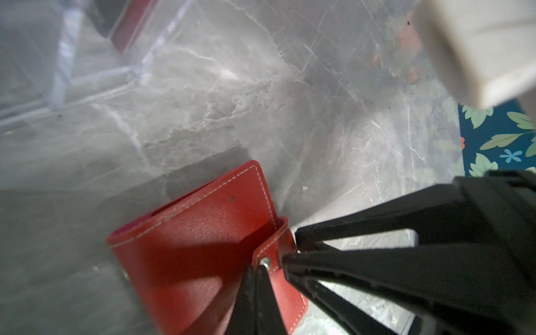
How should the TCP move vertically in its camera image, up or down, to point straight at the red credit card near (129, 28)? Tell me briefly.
Direction: up.

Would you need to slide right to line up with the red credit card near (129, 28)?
no

